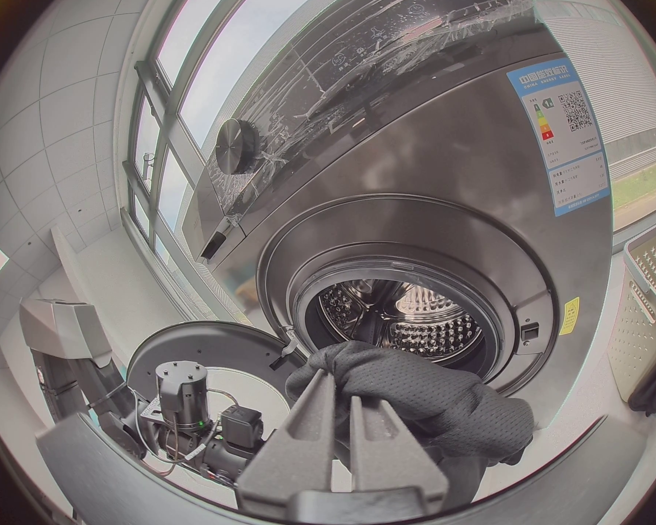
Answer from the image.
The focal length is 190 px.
What's the range from the camera to pixel x=255, y=232? Round it. Somewhere near 24 centimetres.
Depth to pixel x=387, y=355, please. Round it. Roughly 7 centimetres from the viewpoint.
Camera-wise, pixel x=188, y=144 or pixel x=264, y=138, which is closer? Should be pixel x=264, y=138.
